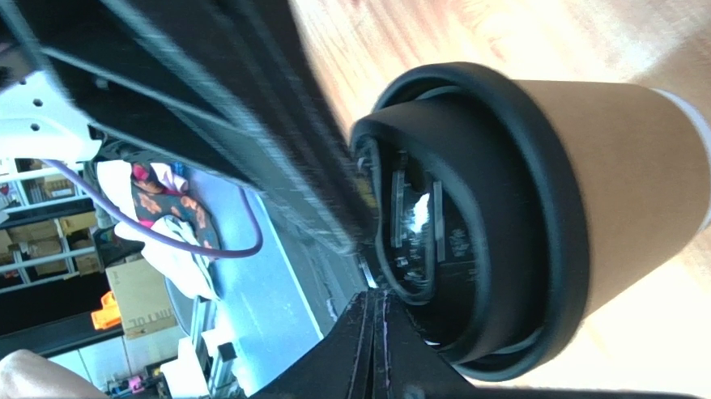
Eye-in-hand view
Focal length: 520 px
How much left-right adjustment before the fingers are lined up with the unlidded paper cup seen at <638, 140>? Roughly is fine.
Right by 7 centimeters

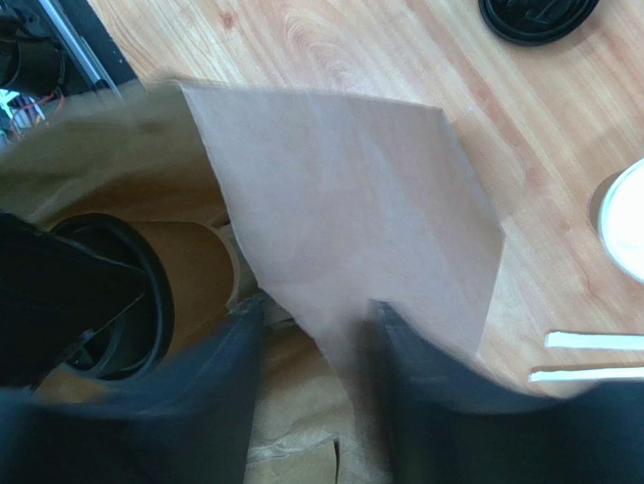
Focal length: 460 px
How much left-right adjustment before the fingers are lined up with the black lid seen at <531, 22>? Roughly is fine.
Right by 17 centimeters

